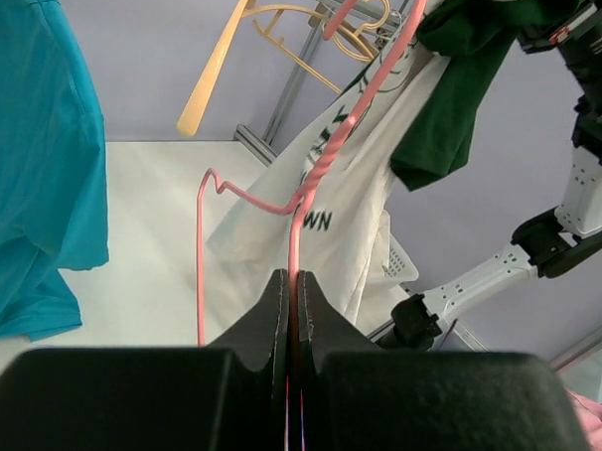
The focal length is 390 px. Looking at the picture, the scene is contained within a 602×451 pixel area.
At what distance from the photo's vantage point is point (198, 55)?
3.127 feet

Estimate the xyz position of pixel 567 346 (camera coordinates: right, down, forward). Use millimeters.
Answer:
(594, 269, 850)

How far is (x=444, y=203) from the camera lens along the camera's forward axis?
0.95 meters

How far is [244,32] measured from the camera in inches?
39.16

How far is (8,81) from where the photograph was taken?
393mm

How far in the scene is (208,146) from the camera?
111.1cm

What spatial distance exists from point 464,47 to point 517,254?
398mm

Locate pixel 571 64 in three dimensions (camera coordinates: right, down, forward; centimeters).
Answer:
(29.6, -17.6, 41.9)

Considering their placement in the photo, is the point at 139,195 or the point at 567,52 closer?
the point at 567,52

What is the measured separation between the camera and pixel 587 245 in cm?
58.1

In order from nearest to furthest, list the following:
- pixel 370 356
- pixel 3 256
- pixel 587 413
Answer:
1. pixel 370 356
2. pixel 3 256
3. pixel 587 413

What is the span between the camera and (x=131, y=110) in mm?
941

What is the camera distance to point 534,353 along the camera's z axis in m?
0.90

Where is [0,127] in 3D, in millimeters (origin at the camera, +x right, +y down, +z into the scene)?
(-330, -108, 422)

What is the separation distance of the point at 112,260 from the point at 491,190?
0.80m

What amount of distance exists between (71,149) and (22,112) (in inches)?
4.83

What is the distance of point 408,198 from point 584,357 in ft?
1.70

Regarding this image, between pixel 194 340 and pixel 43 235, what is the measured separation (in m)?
0.31

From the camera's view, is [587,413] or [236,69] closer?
[587,413]

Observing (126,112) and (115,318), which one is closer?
(115,318)

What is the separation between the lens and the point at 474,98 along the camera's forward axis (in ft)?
1.33

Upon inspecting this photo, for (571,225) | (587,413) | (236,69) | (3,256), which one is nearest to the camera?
(3,256)

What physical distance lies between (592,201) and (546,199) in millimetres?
306
